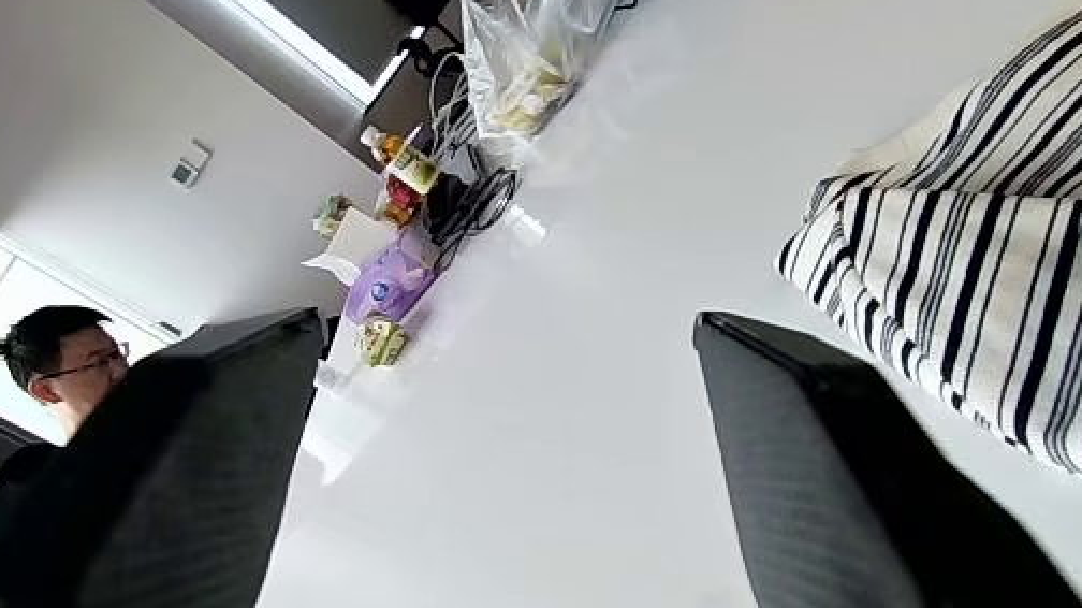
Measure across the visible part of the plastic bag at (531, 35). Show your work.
Real span ≈ 16.7 cm
Opposite edges: (463, 37), (599, 34)
Span in pixels = √((599 - 463)² + (37 - 34)²) = 136 px
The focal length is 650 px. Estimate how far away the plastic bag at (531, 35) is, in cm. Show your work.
Depth = focal length × real span / span in pixels = 650 × 16.7 / 136 = 79.8 cm
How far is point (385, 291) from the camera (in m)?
0.764
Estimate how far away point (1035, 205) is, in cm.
18.6
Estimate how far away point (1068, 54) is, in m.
0.215
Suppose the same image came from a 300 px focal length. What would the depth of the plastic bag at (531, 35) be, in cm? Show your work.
Depth = focal length × real span / span in pixels = 300 × 16.7 / 136 = 36.8 cm
